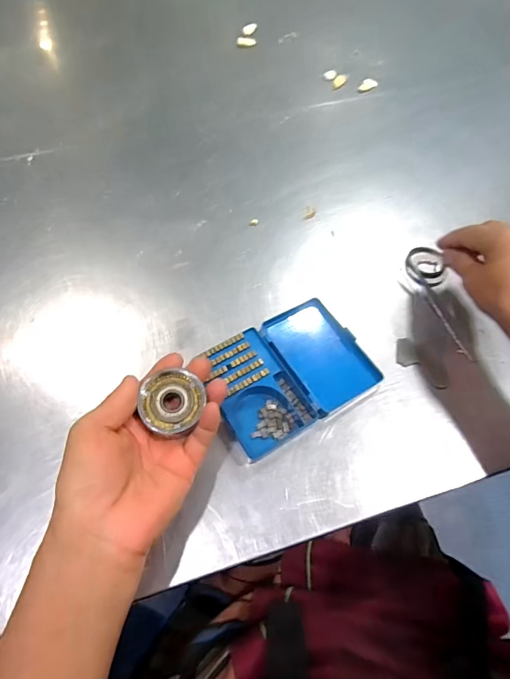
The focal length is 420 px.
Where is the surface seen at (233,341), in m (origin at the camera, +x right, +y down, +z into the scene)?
(-0.020, 0.002, 0.378)

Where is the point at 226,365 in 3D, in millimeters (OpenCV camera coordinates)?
(-25, 23, 364)

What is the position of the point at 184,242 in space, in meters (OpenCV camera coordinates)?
(-0.079, -0.108, 0.464)

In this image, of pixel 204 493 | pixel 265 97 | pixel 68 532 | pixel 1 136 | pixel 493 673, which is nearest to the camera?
pixel 68 532

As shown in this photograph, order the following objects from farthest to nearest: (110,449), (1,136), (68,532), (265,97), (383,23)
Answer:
1. (383,23)
2. (265,97)
3. (1,136)
4. (110,449)
5. (68,532)

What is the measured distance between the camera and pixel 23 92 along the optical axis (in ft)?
1.81

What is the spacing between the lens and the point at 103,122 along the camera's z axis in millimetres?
541

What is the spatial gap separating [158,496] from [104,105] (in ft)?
1.72

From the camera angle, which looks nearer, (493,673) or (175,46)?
(493,673)

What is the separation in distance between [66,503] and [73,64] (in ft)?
2.00

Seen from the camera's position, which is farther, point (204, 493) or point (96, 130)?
point (96, 130)

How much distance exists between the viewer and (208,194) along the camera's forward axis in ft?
1.64

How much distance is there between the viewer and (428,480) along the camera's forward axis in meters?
0.36

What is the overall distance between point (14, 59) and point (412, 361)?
66.8 centimetres

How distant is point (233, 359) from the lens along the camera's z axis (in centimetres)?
37.0

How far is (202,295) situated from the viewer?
0.43 metres

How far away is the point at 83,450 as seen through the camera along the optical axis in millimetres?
246

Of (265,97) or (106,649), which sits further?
(265,97)

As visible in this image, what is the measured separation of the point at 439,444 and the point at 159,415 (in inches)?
9.59

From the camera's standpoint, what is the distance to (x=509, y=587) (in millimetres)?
459

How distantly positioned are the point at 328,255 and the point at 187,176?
8.06 inches

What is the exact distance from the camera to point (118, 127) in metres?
0.54

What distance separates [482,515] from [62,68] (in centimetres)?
78.7
